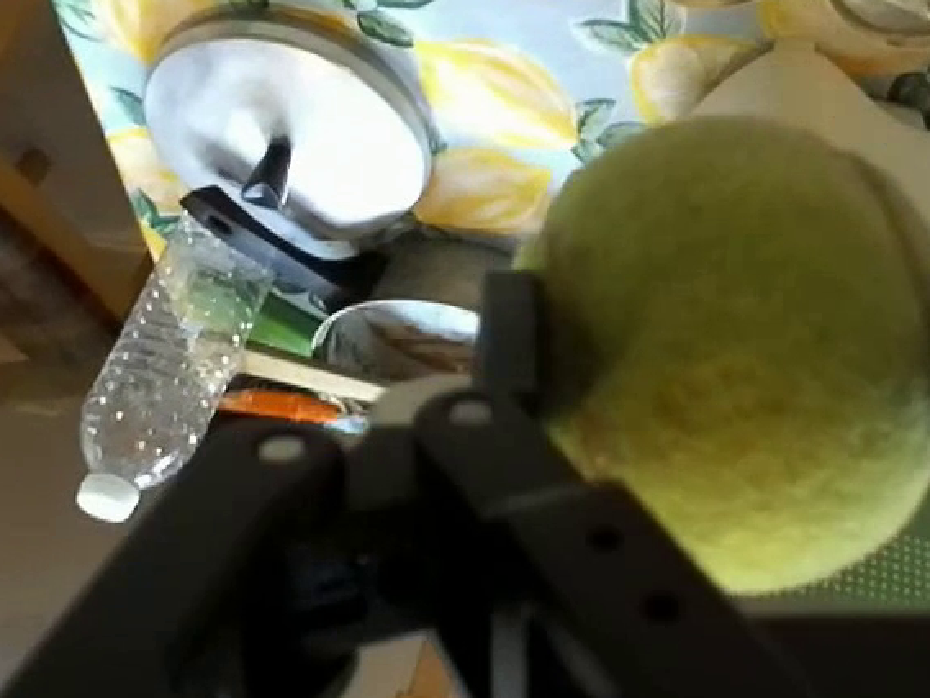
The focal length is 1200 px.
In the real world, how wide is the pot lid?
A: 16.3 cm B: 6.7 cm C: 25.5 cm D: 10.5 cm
D
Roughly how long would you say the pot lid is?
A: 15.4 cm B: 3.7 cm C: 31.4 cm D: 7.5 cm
A
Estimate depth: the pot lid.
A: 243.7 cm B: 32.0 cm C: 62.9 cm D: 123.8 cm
C
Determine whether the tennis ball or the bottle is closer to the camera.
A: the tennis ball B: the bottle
A
